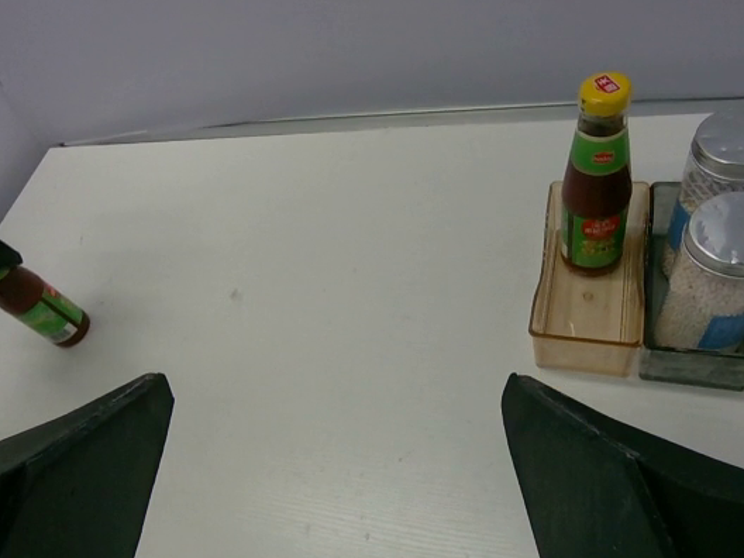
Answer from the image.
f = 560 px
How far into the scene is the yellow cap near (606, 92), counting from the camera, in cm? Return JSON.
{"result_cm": 36.2}
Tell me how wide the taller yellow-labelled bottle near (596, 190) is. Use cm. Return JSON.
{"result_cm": 4.7}
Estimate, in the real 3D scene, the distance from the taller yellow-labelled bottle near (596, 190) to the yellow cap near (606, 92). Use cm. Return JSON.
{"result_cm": 8.0}
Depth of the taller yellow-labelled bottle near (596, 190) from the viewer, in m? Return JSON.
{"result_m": 0.418}
